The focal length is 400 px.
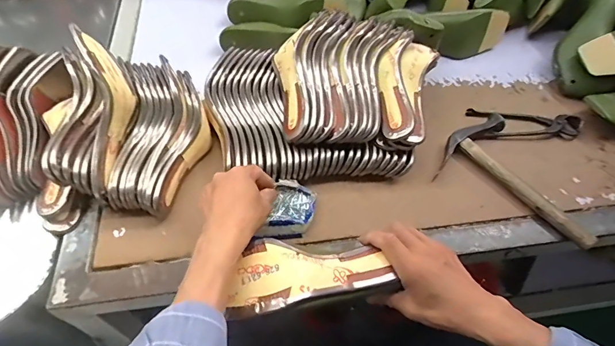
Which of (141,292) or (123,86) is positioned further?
(123,86)

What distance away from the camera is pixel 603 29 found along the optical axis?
777mm

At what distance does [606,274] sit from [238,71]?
2.619ft

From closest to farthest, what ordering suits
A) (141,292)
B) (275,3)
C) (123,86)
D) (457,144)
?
(141,292) < (123,86) < (457,144) < (275,3)

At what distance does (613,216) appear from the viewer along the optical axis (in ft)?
1.70

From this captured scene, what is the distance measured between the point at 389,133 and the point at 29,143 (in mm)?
490

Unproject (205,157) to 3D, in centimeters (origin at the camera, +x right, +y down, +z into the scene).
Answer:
(-15.4, -2.3, 59.6)

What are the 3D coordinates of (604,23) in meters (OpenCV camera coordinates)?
(0.575, -0.289, 0.766)

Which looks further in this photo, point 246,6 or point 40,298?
point 246,6

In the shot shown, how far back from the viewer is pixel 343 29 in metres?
0.57

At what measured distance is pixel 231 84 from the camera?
1.914 feet

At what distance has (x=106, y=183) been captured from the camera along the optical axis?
506 mm

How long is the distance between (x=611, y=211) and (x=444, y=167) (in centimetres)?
21.8

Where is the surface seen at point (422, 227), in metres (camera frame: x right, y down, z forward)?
(0.150, 0.072, 0.519)

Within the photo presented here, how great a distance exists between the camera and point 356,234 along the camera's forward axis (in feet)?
1.68

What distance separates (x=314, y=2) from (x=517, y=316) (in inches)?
22.52

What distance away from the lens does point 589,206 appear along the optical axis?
0.53 metres

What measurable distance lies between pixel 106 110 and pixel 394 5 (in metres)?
0.54

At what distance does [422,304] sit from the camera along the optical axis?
39.6 centimetres

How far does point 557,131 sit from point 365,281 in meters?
0.40

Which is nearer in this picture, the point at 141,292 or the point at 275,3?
the point at 141,292

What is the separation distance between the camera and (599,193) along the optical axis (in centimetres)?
54.2

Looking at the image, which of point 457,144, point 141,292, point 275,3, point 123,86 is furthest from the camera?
point 275,3
